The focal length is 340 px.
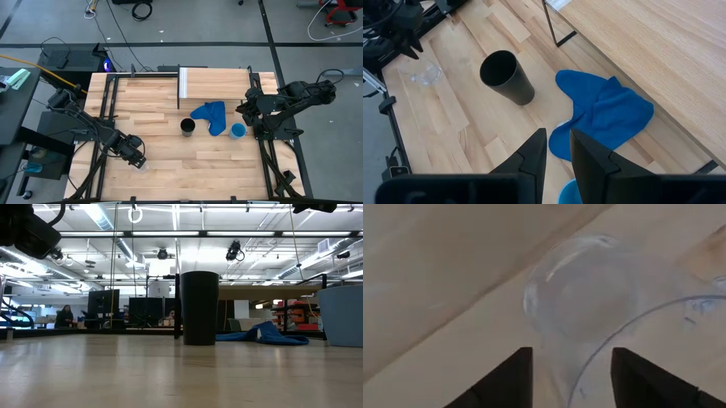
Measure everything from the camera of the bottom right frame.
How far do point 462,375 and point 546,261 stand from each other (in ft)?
0.274

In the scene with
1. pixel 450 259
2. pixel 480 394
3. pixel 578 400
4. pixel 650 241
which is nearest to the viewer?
pixel 480 394

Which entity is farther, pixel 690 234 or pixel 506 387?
pixel 690 234

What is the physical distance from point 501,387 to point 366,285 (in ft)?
0.386

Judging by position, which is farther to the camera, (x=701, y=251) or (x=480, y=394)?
(x=701, y=251)

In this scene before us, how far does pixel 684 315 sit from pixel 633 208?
74mm

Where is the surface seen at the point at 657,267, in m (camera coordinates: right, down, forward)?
(0.064, -0.022, 0.190)

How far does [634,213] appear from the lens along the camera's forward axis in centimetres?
17.5

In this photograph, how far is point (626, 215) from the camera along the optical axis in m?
0.174

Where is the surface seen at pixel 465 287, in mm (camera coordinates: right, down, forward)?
(-41, -10, 172)

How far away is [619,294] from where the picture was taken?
179 mm

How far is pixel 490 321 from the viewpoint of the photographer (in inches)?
7.25

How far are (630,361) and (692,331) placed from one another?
0.136m

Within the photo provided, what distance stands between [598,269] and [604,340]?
0.125 feet

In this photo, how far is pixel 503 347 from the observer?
0.193m

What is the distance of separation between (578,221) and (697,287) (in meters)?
0.086

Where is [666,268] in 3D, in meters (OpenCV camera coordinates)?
(0.070, -0.022, 0.193)

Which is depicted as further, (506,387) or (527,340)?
(527,340)

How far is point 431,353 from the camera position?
0.184m

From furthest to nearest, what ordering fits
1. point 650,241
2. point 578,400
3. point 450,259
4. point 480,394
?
point 578,400 > point 650,241 > point 450,259 > point 480,394

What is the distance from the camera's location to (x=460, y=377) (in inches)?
7.72

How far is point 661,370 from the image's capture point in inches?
3.42

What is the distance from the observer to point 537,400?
218mm
